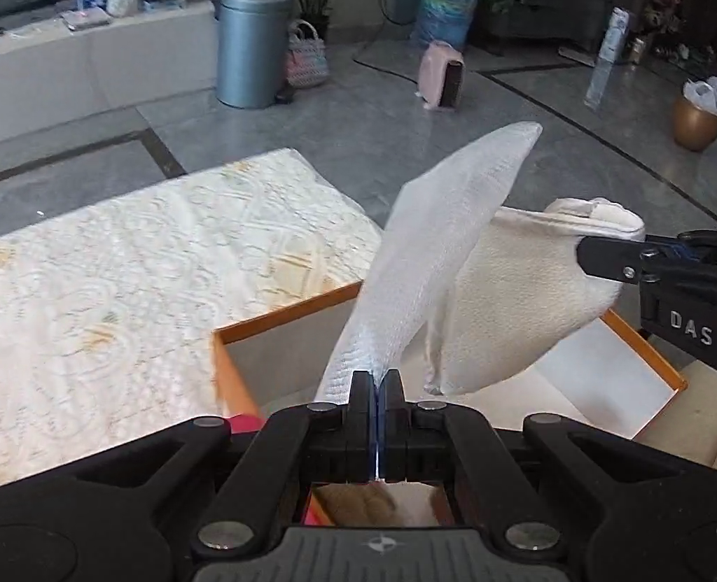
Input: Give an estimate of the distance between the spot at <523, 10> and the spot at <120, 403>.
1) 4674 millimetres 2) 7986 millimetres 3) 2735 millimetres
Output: 3) 2735 millimetres
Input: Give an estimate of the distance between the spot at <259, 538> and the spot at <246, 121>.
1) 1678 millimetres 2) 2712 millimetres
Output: 1) 1678 millimetres
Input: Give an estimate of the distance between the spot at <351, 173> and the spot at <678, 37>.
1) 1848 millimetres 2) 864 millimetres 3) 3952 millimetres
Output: 3) 3952 millimetres
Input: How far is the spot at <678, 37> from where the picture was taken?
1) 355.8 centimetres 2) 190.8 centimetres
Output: 1) 355.8 centimetres
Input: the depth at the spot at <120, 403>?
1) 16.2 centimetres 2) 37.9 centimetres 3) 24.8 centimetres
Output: 2) 37.9 centimetres
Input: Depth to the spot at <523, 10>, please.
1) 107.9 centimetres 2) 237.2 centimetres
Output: 2) 237.2 centimetres
